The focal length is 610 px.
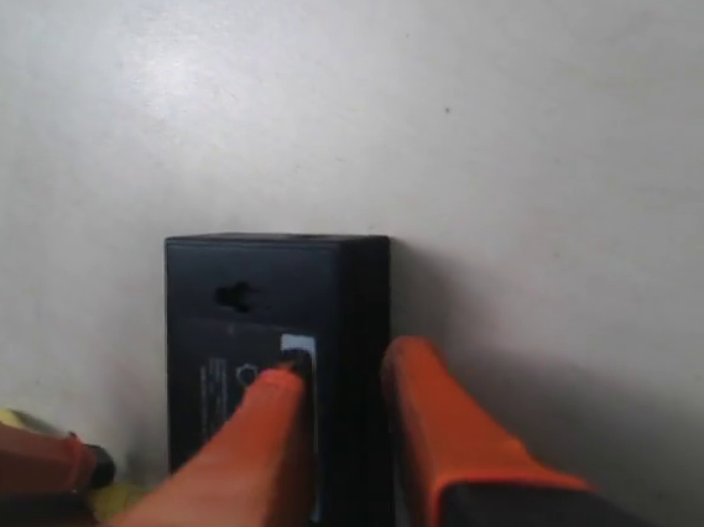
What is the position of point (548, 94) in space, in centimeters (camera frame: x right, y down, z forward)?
(4.2, -3.6, 12.9)

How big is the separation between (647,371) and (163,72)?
0.511 ft

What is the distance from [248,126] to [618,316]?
107mm

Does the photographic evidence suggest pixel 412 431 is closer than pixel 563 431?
Yes

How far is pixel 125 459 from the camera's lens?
209mm

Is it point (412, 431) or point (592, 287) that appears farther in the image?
point (592, 287)

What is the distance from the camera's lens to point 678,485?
12.3cm

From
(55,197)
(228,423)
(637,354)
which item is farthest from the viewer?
(55,197)

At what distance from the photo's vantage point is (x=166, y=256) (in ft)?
0.522

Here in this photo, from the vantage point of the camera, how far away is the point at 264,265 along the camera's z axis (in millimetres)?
142

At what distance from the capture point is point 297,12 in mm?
160

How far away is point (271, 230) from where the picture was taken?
170 millimetres

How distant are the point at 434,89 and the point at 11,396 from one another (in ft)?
0.669

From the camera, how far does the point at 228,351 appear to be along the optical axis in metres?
0.150

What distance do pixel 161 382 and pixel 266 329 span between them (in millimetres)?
72

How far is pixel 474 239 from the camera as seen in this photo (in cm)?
14.0

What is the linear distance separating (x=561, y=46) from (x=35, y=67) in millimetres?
187

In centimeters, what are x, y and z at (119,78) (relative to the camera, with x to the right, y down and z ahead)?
(-7.6, -6.1, 19.8)

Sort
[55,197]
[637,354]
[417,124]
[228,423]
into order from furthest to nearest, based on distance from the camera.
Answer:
[55,197], [417,124], [637,354], [228,423]

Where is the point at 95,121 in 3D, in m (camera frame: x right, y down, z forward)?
(-0.087, -0.048, 0.206)

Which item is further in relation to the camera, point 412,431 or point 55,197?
point 55,197

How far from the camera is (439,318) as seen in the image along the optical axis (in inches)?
5.75
